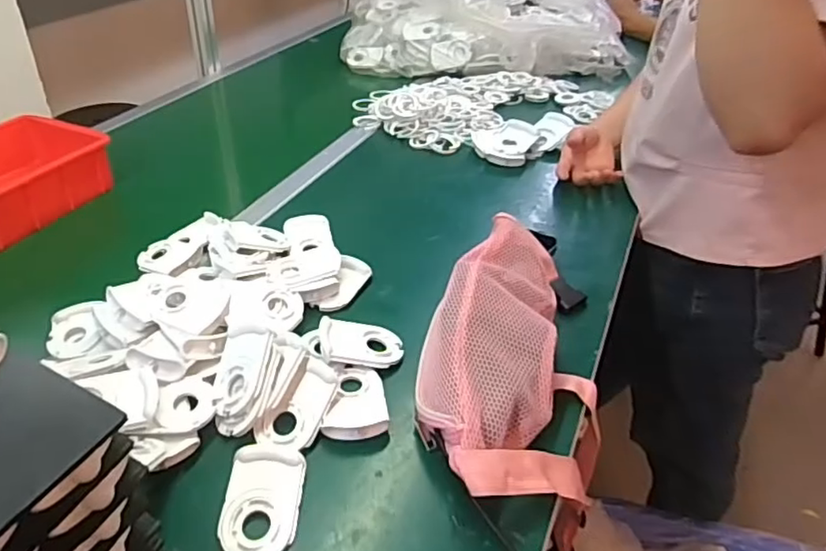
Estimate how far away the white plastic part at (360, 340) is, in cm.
59.8
